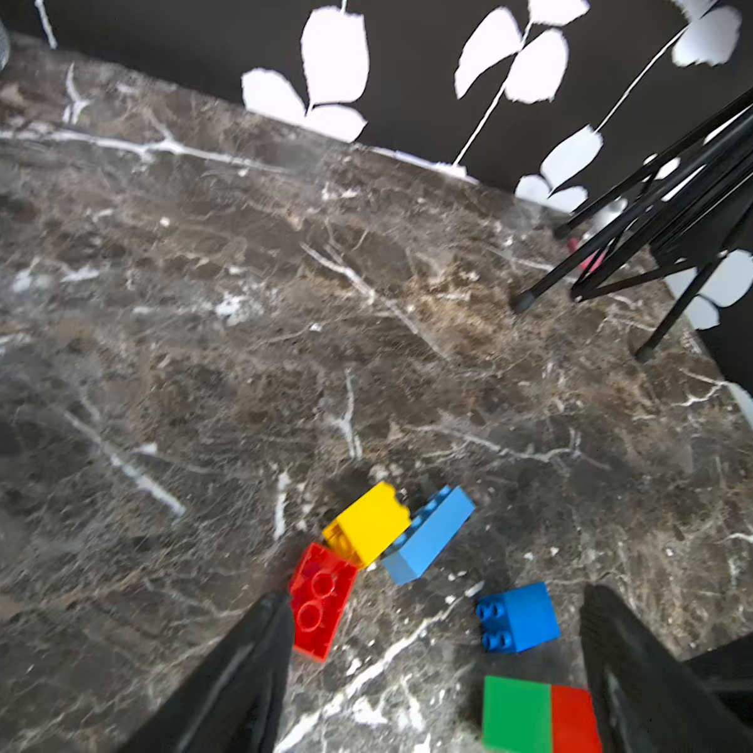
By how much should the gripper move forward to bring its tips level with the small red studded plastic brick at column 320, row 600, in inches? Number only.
3.6
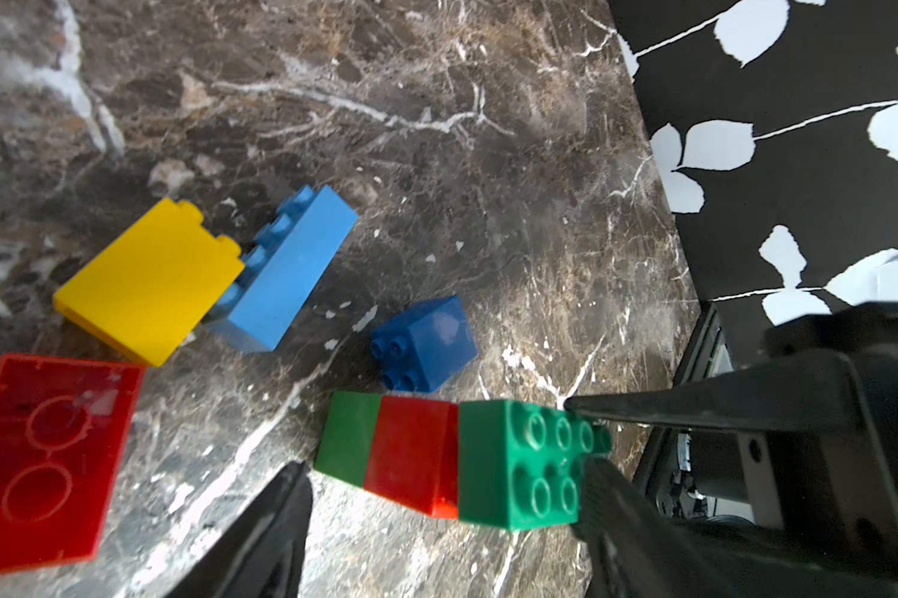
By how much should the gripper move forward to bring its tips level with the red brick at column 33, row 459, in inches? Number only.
0.4
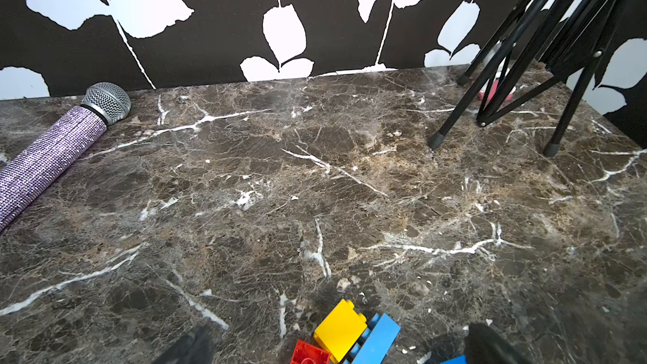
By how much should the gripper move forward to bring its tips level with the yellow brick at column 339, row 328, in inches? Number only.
3.7
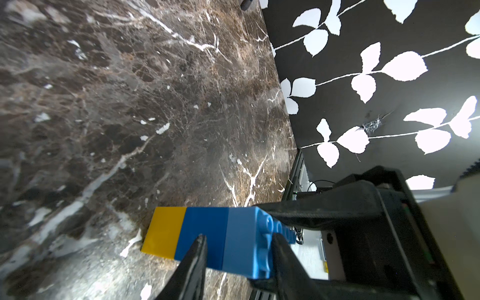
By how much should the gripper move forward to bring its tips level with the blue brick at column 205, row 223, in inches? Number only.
0.5
